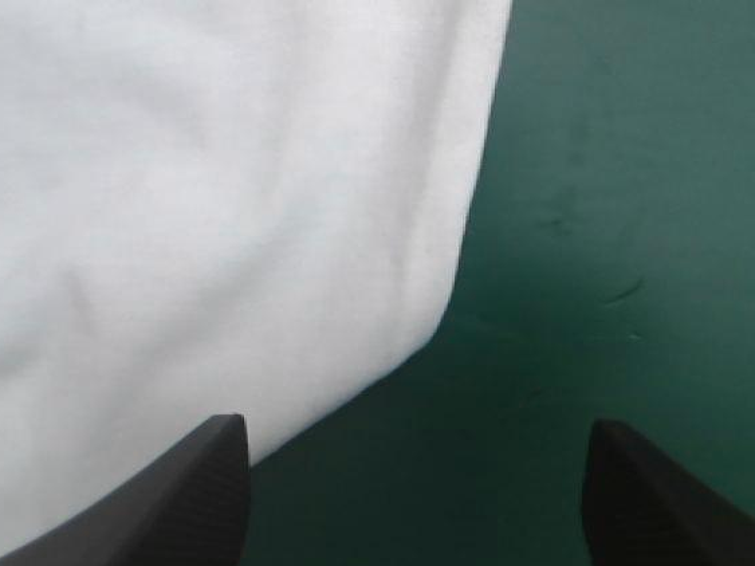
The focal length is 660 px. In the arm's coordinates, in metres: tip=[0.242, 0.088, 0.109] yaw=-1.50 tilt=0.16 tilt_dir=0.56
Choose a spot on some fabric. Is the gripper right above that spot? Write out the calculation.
Fabric: at (228, 184)
Going straight down, the gripper lands at: (426, 399)
Offset right in the image: about -0.044 m
Offset up in the image: about 0.048 m
Image right, in the arm's axes = (cos(yaw), sin(yaw)) = (cos(-1.50), sin(-1.50)) = (0.071, -0.997)
Image up, in the arm's axes = (-sin(yaw), cos(yaw)) = (0.997, 0.071)
Move = offset right * image right + offset up * image up = -0.044 * (0.071, -0.997) + 0.048 * (0.997, 0.071) = (0.045, 0.047) m
New position = tip + move = (0.242, 0.088) + (0.045, 0.047) = (0.287, 0.135) m
Distance to move = sqrt(0.045^2 + 0.047^2) = 0.065 m
Lined up (within 0.02 m)? 0.065 >= 0.02, so no
